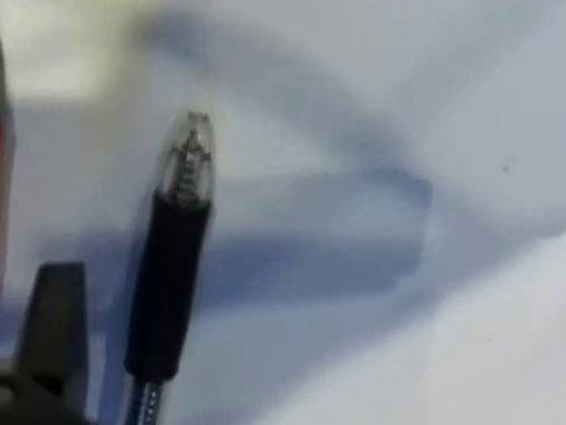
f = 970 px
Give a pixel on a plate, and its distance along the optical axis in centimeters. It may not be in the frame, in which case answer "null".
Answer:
null
